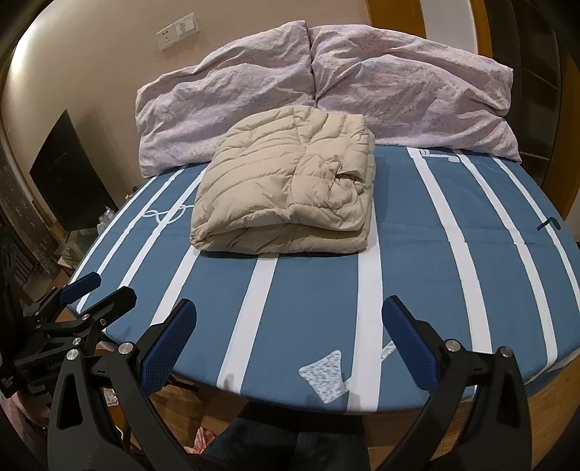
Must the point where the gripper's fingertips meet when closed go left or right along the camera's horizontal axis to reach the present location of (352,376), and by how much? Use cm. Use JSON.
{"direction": "right", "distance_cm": 5.7}

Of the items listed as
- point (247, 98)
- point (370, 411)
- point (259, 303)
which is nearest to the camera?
point (370, 411)

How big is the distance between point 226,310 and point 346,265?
0.15 m

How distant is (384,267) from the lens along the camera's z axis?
0.25m

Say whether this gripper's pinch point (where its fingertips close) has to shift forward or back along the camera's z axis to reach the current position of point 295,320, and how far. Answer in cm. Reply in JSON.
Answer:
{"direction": "forward", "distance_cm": 9.5}

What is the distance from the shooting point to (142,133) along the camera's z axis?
0.62 meters

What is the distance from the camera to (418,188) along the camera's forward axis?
336 millimetres

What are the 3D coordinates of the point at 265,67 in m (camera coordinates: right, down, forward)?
(-0.061, -0.437, 0.459)

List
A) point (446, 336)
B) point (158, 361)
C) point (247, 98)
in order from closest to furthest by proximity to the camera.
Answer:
point (158, 361) < point (446, 336) < point (247, 98)

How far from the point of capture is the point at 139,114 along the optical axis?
590 millimetres

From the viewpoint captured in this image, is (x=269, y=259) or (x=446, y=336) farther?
(x=269, y=259)

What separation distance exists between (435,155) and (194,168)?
0.64 m

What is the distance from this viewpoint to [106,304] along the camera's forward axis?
111mm

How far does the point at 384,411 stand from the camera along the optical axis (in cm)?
13.9

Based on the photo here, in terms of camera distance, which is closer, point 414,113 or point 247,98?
point 414,113

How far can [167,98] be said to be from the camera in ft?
1.74

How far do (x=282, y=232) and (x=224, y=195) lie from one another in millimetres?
88

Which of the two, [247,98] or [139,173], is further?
[139,173]

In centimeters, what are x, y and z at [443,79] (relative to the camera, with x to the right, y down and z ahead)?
(34.5, -35.0, 31.4)

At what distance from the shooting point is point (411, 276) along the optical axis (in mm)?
228

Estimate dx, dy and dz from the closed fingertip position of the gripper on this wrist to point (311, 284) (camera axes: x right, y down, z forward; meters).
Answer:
(0.025, 0.019, 0.124)

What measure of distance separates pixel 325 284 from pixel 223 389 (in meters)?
0.16

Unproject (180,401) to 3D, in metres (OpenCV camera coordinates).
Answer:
(-0.525, 0.803, 0.768)

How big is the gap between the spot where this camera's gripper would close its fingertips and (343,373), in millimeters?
112

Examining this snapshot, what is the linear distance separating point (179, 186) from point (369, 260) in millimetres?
505

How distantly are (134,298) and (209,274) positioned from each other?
0.527 ft

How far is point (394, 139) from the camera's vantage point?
45.7cm
